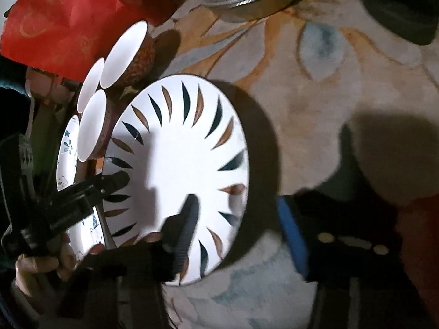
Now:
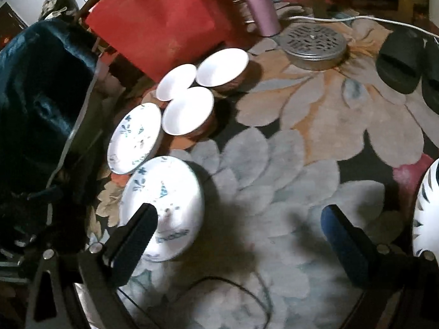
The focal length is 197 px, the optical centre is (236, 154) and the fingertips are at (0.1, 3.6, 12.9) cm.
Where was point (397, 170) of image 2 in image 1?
[404, 213]
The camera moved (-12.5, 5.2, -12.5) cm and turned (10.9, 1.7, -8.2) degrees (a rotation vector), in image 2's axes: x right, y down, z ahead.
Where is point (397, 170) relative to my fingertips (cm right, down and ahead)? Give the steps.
Same point in image 1: (404, 213)
Lens distortion: too large to triangulate
Depth by eye ≈ 21.4 cm
Right of the camera ≈ 23.4 cm
Down from the camera ≈ 2.5 cm
From the fingertips = (right, down, depth) − fingertips = (23.4, 2.5, 21.4) − (0.1, 3.6, 12.9) = (23.3, -1.1, 8.5) cm
Between the fingers? no
